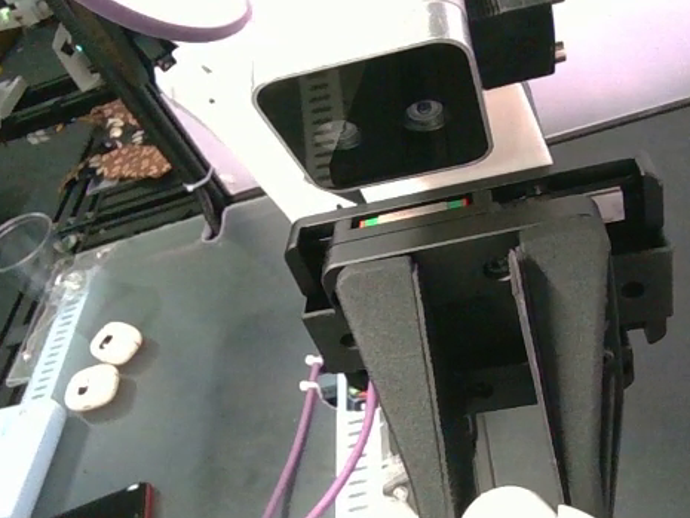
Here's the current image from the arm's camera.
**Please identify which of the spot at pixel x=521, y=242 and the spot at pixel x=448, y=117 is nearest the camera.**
The spot at pixel x=448, y=117 is in front.

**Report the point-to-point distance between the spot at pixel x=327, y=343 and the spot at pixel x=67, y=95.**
Approximately 123.3 cm.

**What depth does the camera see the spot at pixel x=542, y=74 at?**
Roughly 13.4 cm from the viewpoint.

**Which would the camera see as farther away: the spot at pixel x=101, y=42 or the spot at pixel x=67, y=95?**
It would be the spot at pixel x=67, y=95.

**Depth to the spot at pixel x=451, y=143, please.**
Around 13.2 cm.

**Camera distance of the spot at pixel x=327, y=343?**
Depth: 18.8 cm.

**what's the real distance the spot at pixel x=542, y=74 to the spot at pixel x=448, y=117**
Straight line: 2.7 cm.

